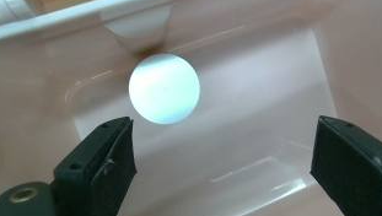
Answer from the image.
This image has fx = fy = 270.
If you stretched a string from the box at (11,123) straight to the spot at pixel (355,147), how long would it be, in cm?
13.6 centimetres.
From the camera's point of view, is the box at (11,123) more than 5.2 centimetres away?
Yes.
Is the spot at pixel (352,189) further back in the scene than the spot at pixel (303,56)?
No.
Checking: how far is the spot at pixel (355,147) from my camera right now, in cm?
7.7 centimetres.
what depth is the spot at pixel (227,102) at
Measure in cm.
21.4 centimetres.
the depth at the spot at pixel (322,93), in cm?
22.5 centimetres.
